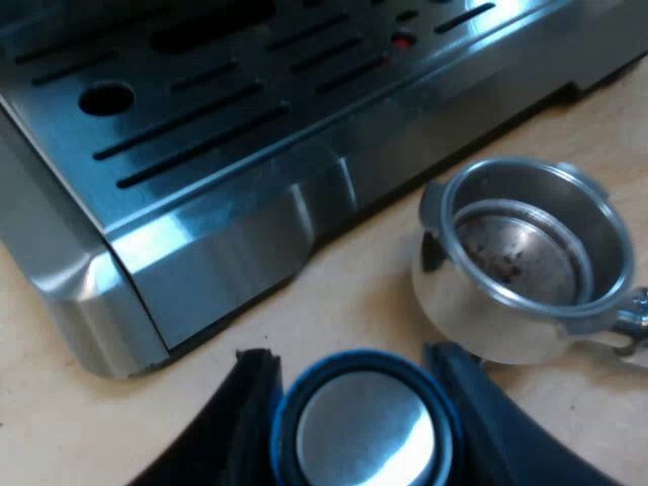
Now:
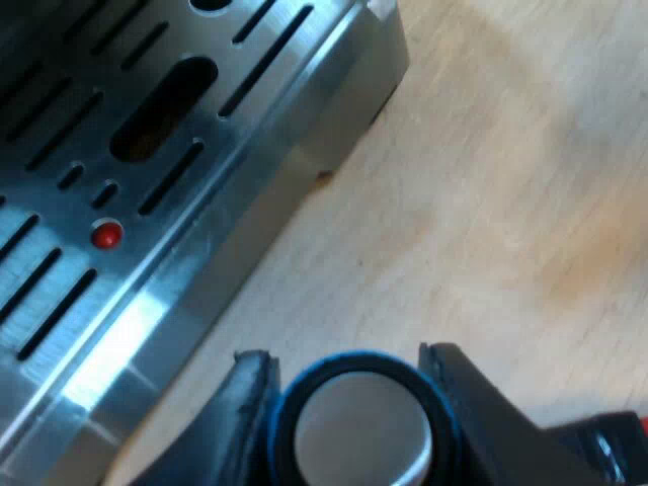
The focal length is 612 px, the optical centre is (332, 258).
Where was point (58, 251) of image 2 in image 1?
[361, 39]
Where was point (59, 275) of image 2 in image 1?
[358, 52]
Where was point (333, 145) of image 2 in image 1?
[588, 68]
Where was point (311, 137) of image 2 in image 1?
[581, 42]
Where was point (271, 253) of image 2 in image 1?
[498, 147]
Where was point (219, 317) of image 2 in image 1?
[440, 176]
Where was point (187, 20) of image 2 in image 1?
out of view
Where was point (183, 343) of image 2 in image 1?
[430, 152]
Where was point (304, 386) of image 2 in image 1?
on the gripper
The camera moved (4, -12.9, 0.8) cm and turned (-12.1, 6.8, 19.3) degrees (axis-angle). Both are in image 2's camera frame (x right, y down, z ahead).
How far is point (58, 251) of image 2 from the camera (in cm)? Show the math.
Match in image 1: (361, 39)
Lens distortion: small
Corrected for the turn = (361, 39) rotated by (12.1, -6.8, -19.3) degrees = (182, -106)
Shift in y = -106 - 251 = -357 px
Pixels from centre = -106 - 258 = -364 px
Depth = (focal length * move down - pixels from centre * move ahead) / shift = (612 * (-12.9) - (-364) * 0.8) / (-357) = (-7894.8 - (-291.2)) / (-357) = -7603.6 / (-357) = 21.3 cm
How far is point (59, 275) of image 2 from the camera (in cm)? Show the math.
Match in image 1: (358, 52)
Lens distortion: small
Corrected for the turn = (358, 52) rotated by (12.1, -6.8, -19.3) degrees = (185, -89)
Shift in y = -89 - 275 = -364 px
Pixels from centre = -89 - 258 = -347 px
Depth = (focal length * move down - pixels from centre * move ahead) / shift = (612 * (-12.9) - (-347) * 0.8) / (-364) = (-7894.8 - (-277.6)) / (-364) = -7617.2 / (-364) = 20.9 cm
